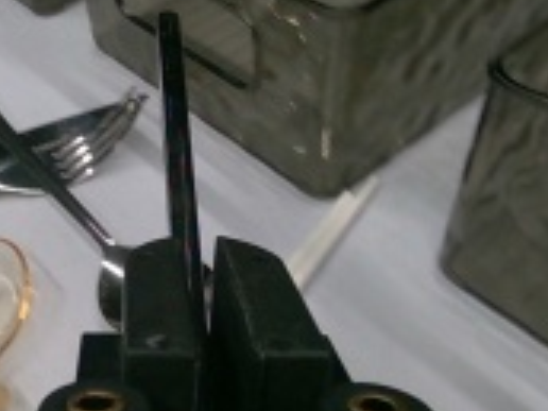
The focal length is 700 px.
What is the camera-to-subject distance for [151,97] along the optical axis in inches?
11.72

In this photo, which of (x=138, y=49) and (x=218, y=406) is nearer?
(x=218, y=406)

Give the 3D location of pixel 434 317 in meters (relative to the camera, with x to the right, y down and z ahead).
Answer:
(0.048, 0.035, 0.227)

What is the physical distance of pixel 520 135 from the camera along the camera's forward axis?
18.6 cm

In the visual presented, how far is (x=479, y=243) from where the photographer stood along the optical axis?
0.713ft

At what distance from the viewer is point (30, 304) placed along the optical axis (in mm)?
222

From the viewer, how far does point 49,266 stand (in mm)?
234

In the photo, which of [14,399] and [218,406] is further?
[14,399]

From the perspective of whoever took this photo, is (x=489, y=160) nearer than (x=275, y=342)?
No

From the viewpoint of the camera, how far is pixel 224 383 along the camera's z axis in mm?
87

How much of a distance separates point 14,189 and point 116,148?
0.146ft

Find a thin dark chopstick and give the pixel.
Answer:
(176, 135)

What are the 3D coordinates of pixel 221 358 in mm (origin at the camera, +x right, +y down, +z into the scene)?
(-7, 20, 90)

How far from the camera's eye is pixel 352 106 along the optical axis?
0.23 m

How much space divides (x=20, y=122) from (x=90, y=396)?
9.66 inches

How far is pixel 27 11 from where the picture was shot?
0.35 metres

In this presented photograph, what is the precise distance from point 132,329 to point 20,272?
0.17 m

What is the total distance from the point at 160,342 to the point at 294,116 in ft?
0.57
